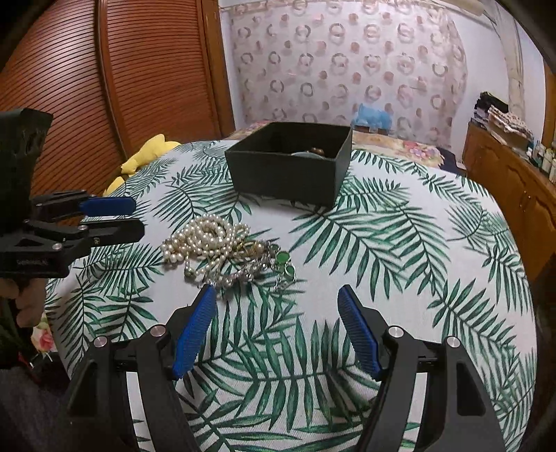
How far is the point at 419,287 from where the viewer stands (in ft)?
0.46

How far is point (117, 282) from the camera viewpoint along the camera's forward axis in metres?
0.18

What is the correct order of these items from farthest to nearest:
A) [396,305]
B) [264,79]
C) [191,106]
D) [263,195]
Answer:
[264,79]
[191,106]
[263,195]
[396,305]

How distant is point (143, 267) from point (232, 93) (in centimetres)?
247.5

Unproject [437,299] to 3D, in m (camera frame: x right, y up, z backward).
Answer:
(0.128, -0.051, -0.130)

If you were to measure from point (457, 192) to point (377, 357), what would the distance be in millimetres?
298

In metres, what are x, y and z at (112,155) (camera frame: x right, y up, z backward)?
(-0.771, 0.371, -0.731)

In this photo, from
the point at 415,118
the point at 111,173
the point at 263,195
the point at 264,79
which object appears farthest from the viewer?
the point at 264,79

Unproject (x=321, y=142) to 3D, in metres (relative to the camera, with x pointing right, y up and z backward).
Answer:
(0.065, 0.136, -0.288)

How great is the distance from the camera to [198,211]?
0.25 metres

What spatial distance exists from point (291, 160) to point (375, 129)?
1854 mm

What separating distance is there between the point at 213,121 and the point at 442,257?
148.2 cm

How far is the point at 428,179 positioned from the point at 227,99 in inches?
92.66

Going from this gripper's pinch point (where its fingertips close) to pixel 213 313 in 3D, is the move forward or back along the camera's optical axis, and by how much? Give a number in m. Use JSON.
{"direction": "back", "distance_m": 0.018}

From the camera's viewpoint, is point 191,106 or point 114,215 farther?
point 191,106

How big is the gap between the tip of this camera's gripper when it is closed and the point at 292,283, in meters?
0.04

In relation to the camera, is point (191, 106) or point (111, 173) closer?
point (111, 173)

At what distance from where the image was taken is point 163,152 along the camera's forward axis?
65.4 cm

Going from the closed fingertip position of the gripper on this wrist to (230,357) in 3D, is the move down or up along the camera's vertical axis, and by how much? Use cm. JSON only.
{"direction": "down", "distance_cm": 4.5}

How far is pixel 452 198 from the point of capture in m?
0.21

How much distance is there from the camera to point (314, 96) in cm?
174.4

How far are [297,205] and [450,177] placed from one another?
0.871 feet

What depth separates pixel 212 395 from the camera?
104 millimetres

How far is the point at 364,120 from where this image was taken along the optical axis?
165.4cm

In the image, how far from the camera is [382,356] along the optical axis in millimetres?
64

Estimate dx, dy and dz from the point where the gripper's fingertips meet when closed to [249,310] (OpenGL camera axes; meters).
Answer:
(-0.021, -0.019, -0.021)
